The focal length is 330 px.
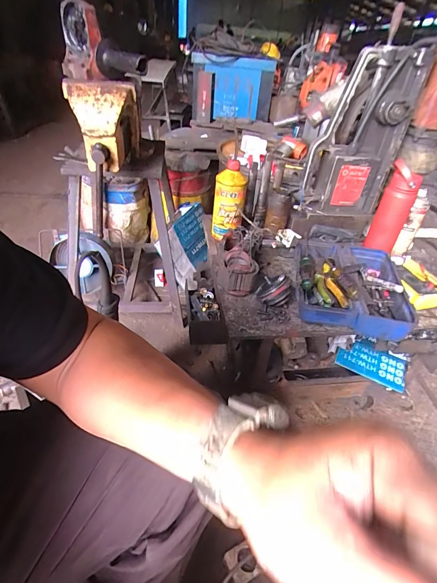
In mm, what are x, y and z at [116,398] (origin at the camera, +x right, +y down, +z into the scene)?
(-82, 86, 264)

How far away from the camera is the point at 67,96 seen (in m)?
0.669

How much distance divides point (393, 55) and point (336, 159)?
0.281 meters

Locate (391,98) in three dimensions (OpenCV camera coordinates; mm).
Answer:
(458, -511, 869)

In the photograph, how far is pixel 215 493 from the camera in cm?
19.1

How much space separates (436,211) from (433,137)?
179.2 cm

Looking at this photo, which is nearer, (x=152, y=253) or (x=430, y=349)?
(x=430, y=349)

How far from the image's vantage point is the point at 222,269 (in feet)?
2.482

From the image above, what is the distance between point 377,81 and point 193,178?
0.616 meters

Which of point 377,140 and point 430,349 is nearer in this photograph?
point 430,349

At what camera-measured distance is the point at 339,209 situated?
0.988m

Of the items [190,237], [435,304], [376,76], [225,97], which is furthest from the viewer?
[225,97]

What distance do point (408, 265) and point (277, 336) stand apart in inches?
17.89

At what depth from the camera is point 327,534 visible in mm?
127

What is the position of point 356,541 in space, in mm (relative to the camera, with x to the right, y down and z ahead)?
(52, 94, 123)

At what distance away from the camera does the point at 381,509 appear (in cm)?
13.3

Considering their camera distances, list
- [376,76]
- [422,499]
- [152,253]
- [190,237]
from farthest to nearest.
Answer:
[152,253], [190,237], [376,76], [422,499]

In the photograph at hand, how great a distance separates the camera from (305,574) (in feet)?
0.444

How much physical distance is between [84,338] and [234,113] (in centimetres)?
239.3

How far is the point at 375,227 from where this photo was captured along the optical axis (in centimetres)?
94.0

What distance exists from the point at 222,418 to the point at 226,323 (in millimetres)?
501

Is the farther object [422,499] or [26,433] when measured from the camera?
[26,433]

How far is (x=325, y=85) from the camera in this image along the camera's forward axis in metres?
2.185
